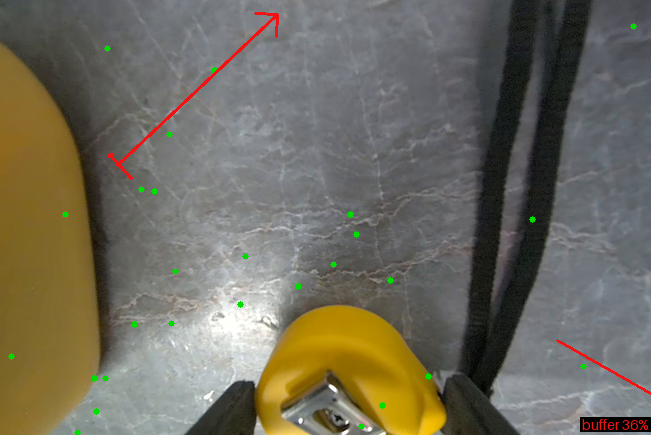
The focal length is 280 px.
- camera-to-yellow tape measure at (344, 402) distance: 8.0 centimeters
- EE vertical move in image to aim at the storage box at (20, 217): up
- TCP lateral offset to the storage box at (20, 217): left: 9.2 centimeters
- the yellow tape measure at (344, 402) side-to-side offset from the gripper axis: left: 0.2 centimeters
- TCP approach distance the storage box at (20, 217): 0.9 centimeters
